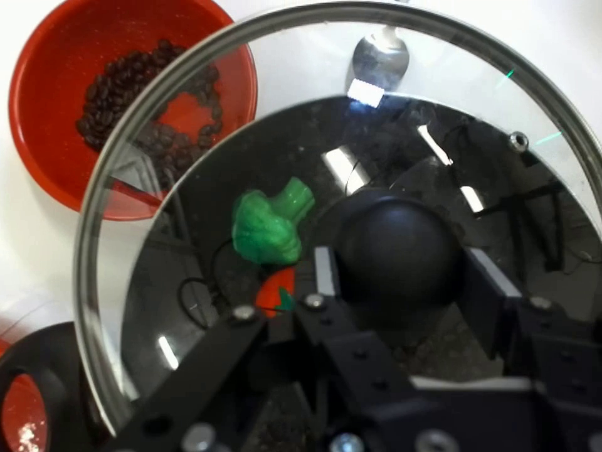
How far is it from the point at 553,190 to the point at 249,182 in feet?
0.486

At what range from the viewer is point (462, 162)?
226mm

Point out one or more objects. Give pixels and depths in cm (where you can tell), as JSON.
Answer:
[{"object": "red bowl", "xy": [50, 100], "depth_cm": 32.8}, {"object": "glass lid", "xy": [396, 244]}]

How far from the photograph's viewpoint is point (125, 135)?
20.9cm

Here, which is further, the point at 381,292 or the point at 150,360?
the point at 150,360

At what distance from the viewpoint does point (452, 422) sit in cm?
7.7

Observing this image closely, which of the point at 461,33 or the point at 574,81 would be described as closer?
the point at 461,33

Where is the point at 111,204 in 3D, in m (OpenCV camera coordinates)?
(-0.084, -0.010, 0.207)

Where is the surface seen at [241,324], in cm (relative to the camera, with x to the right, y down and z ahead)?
(-1.5, 2.4, 11.3)

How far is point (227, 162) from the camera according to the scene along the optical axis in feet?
0.729

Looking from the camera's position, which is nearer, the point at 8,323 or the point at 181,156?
the point at 181,156

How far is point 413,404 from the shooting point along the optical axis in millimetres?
81

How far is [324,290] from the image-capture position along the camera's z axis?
0.134 m

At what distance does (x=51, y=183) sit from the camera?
29.5cm

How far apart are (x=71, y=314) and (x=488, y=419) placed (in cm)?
32.4

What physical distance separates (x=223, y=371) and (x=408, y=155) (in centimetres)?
16.1

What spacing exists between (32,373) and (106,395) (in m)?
0.056

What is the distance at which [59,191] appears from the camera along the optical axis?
29.4 cm
